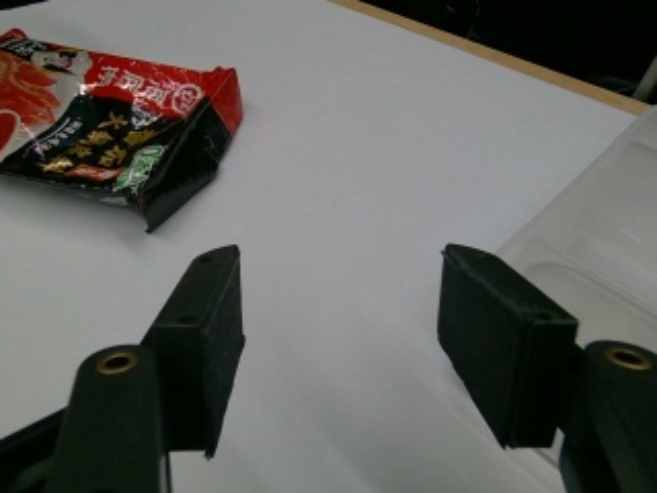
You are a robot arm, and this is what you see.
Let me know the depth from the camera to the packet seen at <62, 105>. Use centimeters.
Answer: 28.9 cm
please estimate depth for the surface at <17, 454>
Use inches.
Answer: 2.3 in
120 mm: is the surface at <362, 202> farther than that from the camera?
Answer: yes
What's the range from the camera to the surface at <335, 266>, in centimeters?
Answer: 23.6 cm
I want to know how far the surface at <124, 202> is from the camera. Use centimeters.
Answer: 23.6 cm
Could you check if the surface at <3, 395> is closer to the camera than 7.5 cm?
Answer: no
